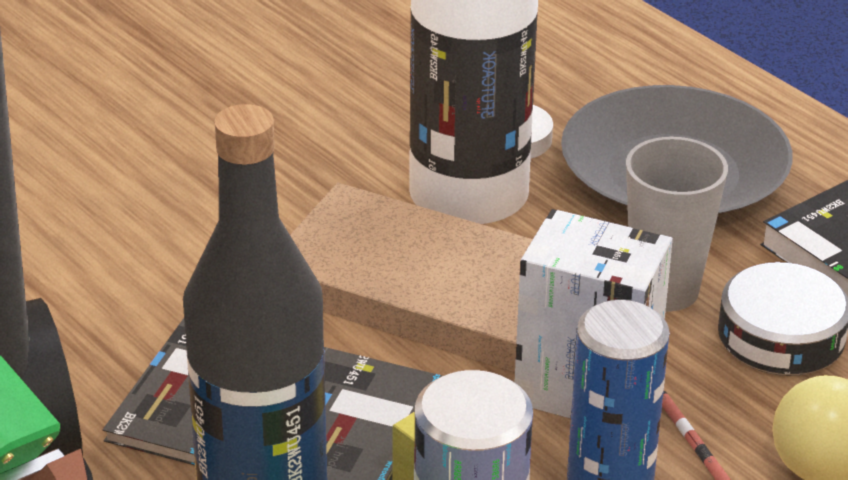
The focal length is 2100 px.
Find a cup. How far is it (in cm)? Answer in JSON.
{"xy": [677, 209], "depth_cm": 137.4}
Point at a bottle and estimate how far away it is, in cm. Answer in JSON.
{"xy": [254, 325], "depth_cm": 111.3}
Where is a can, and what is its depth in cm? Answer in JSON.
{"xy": [783, 319], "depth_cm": 137.5}
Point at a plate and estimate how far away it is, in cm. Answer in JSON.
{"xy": [684, 115], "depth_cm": 161.0}
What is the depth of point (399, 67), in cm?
168.4
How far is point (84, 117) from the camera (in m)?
1.621
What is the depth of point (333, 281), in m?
1.417
